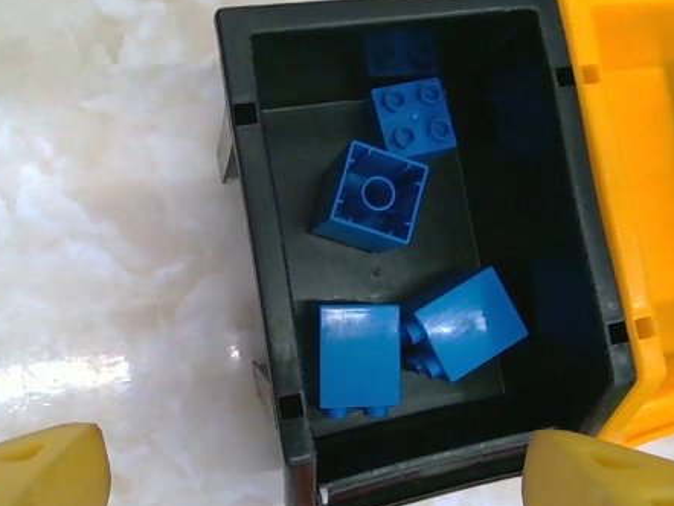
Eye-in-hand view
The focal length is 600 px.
Q1. If you measured from the camera, how much farther would the surface at (670, 447) be than the surface at (197, 497) (cm)?
A1. roughly 5.1cm

Q2. Out of the surface at (458, 209) and the surface at (635, 380), which is closer in?
A2. the surface at (635, 380)

Q3. Quick one: depth of the surface at (465, 90) (cm)?
A3. roughly 26.2cm

Q4. Between the surface at (641, 339) and the surface at (491, 249), which is at greater depth?
A4. the surface at (491, 249)

Q5. Distance from the surface at (197, 497) to the surface at (670, 447) (cm)?
A5. roughly 22.3cm

